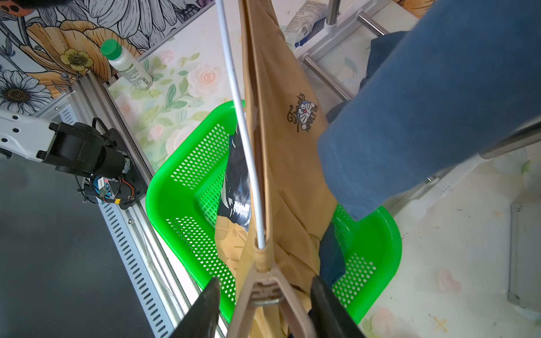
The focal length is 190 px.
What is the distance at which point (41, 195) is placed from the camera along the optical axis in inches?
18.60

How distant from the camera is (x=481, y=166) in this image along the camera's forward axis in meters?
0.360

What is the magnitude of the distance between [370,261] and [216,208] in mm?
292

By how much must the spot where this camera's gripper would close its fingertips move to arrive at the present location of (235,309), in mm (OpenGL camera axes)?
(-14, -2, 14)

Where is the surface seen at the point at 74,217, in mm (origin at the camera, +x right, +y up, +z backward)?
(-452, -91, -447)

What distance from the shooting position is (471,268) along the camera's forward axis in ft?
1.078

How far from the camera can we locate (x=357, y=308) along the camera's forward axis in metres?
0.255

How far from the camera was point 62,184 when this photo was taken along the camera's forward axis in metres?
0.473

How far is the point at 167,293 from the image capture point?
1.258 feet

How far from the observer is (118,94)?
0.511 metres

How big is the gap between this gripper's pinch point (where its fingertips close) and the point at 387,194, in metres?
0.080

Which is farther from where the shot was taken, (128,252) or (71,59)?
(71,59)

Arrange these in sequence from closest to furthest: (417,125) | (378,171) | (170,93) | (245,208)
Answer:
1. (417,125)
2. (378,171)
3. (245,208)
4. (170,93)

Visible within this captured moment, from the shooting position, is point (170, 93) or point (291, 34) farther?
point (170, 93)

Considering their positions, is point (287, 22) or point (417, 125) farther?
point (287, 22)

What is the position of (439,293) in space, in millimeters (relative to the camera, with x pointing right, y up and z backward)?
(302, -188, -327)

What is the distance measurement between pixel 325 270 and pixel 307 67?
406 mm

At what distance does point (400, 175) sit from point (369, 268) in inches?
9.78

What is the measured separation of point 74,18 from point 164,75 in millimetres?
219

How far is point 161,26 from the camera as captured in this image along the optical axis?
1.865ft

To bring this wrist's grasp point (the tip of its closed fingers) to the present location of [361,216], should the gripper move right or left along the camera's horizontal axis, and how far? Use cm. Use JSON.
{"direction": "right", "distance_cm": 6.2}

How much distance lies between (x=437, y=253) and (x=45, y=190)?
87.9cm

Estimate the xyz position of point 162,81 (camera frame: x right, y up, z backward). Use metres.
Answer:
(-0.273, 0.235, -0.501)

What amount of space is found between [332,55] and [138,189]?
54.3 cm

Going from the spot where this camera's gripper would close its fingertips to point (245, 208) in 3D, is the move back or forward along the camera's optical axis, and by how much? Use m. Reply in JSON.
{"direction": "forward", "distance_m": 0.198}

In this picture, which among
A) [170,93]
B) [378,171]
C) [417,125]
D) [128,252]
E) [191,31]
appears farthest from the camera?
[191,31]

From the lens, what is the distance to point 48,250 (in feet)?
1.436
